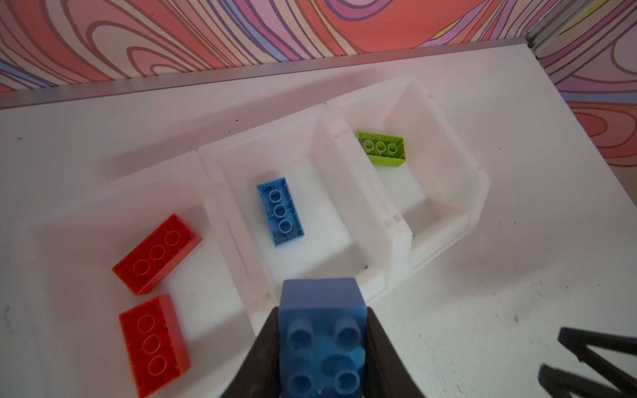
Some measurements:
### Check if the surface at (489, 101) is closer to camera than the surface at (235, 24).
No.

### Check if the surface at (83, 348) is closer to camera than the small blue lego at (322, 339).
No.

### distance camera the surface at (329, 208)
Around 267 mm.

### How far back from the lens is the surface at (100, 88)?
Around 285 mm.

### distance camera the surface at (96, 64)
Around 271 mm.

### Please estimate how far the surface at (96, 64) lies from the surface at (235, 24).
Around 174 mm.

